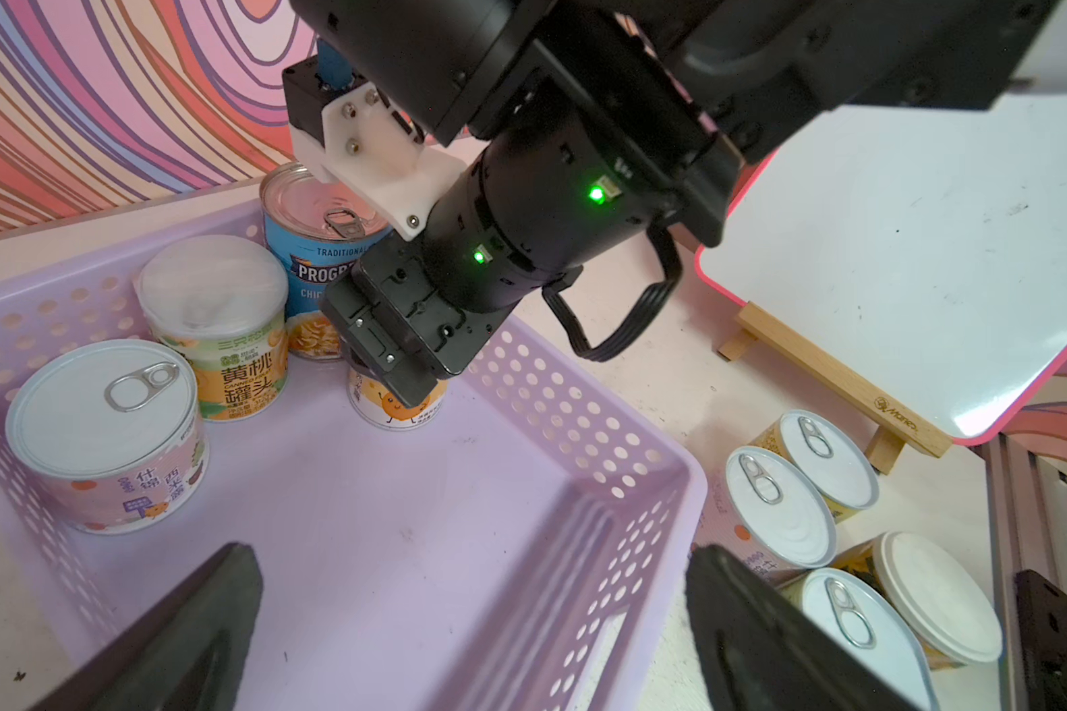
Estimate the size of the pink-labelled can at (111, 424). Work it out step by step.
Real size ≈ 9.4 cm
Opposite edges: (65, 354), (170, 513)
Apparent size = √((170 − 65)² + (513 − 354)²) = 191 px
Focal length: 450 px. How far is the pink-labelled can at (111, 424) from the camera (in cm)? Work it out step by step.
Depth = focal length × real size / apparent size = 450 × 9.4 / 191 = 22.1 cm
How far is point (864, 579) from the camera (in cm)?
28.3
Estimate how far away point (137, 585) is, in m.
0.228
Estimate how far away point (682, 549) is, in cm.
22.8
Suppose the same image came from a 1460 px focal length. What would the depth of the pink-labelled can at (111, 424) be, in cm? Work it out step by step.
Depth = focal length × real size / apparent size = 1460 × 9.4 / 191 = 71.9 cm
